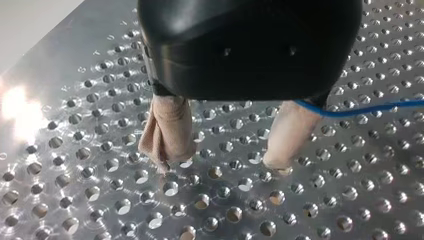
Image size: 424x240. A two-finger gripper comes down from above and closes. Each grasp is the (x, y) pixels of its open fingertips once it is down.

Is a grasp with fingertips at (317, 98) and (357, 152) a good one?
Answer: Yes

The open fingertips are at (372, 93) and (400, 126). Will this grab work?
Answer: Yes

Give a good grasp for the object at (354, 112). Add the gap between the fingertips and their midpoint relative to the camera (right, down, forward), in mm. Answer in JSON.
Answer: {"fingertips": [[355, 97], [381, 129]], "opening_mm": 29, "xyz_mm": [107, -11, 214]}

